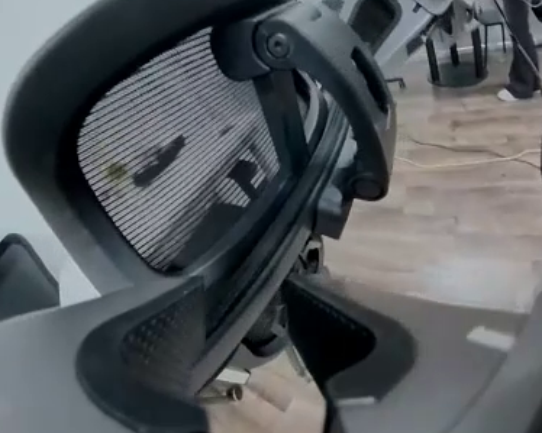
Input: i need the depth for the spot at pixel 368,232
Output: The camera is 120.6 cm from the spot at pixel 368,232.
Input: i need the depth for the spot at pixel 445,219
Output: The camera is 97.3 cm from the spot at pixel 445,219.
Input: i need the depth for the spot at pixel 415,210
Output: The camera is 110.8 cm from the spot at pixel 415,210.
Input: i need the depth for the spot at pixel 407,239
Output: The camera is 104.4 cm from the spot at pixel 407,239.
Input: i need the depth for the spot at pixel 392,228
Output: The camera is 113.5 cm from the spot at pixel 392,228.
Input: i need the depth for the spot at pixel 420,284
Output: The camera is 88.2 cm from the spot at pixel 420,284.
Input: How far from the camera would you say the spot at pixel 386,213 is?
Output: Looks like 121.1 cm.
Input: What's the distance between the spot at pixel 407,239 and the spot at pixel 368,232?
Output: About 21.9 cm apart.
